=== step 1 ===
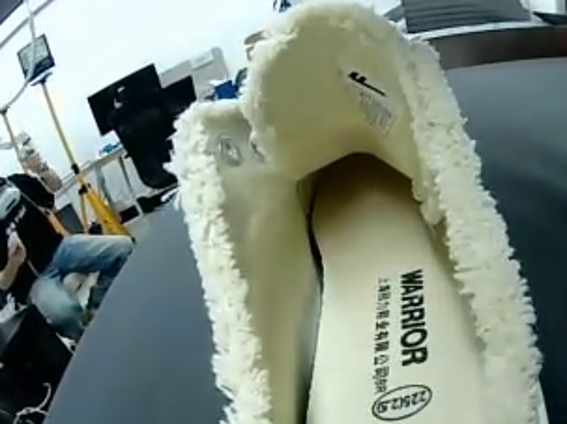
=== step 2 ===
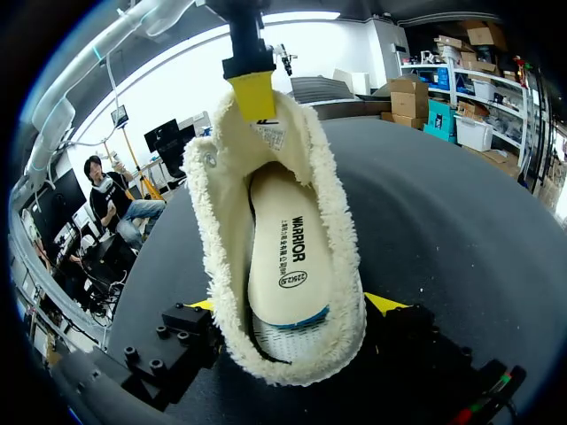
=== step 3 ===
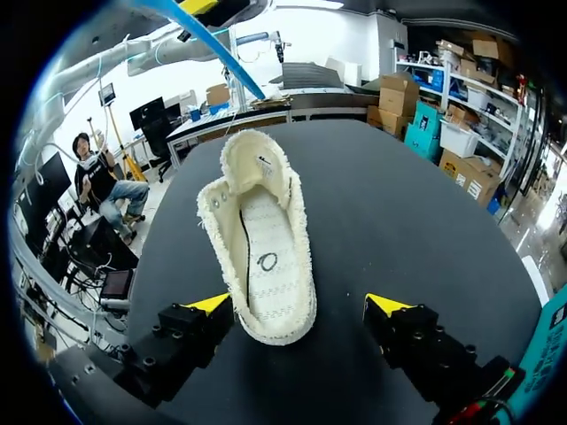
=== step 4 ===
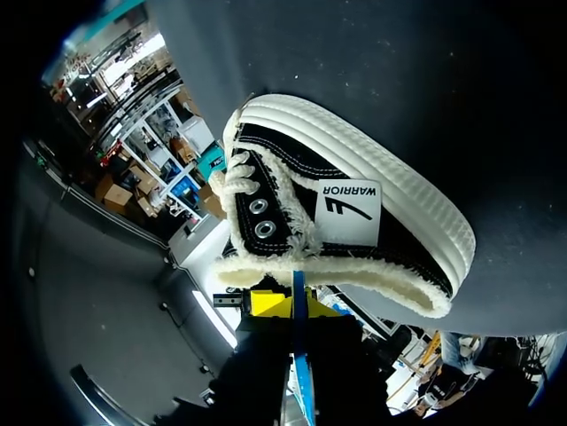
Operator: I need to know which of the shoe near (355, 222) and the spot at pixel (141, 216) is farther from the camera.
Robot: The spot at pixel (141, 216).
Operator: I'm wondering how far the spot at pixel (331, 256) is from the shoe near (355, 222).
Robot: 0.021 m.
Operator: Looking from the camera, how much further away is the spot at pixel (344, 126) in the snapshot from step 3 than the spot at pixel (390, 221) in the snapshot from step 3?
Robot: 0.344 m.
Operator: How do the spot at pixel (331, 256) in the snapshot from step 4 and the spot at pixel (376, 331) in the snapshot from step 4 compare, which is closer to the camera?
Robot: The spot at pixel (331, 256) in the snapshot from step 4.
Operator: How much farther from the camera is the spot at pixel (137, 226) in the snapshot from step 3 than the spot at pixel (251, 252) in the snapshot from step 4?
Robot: 1.455 m.
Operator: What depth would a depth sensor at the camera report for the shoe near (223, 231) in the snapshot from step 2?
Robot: 0.090 m.
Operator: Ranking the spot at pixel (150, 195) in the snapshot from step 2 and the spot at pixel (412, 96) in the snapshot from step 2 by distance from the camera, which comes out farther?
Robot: The spot at pixel (150, 195) in the snapshot from step 2.
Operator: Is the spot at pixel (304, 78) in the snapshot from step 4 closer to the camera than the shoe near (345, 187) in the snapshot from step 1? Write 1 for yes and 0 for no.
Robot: 1
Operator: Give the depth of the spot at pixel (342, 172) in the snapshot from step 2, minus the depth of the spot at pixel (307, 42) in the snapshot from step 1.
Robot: 0.154 m.
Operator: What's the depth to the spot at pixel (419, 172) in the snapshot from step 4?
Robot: 0.090 m.
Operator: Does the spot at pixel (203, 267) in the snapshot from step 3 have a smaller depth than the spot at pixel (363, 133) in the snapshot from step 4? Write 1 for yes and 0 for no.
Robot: 0
